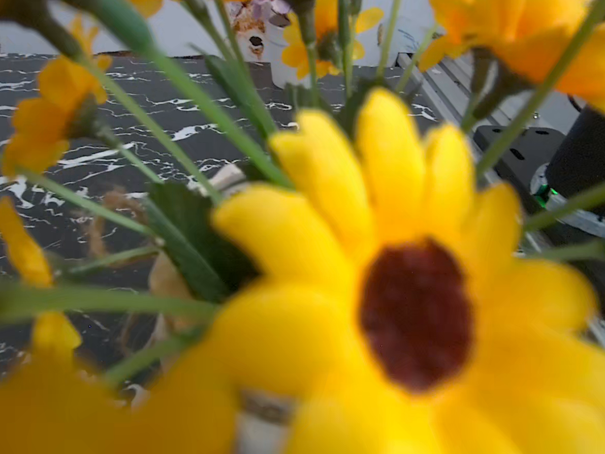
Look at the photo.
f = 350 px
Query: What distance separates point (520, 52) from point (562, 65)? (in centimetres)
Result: 0.9
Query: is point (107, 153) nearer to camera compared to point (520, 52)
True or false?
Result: false
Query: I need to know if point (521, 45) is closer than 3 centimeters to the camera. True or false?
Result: false
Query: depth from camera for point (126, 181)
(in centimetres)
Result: 23.8
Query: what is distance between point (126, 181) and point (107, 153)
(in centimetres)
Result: 4.2
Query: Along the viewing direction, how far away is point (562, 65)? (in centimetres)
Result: 7.3
